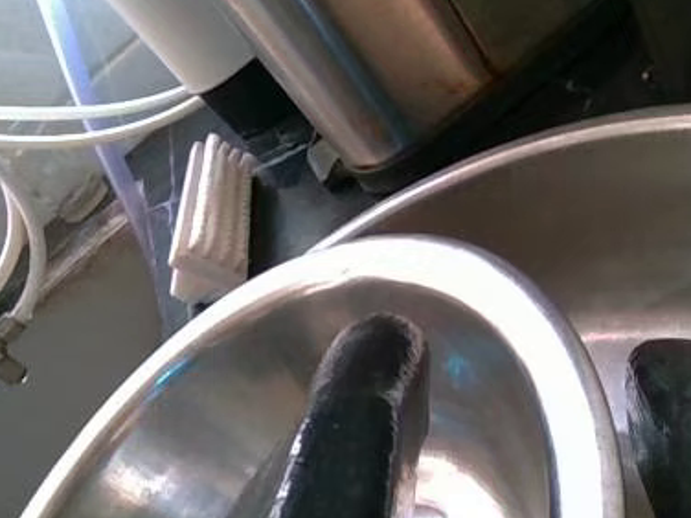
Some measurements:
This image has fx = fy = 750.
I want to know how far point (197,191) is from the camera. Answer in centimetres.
28.9

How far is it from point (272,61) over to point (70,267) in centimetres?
24.8

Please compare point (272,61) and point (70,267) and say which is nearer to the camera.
point (272,61)

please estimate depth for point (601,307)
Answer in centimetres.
14.9

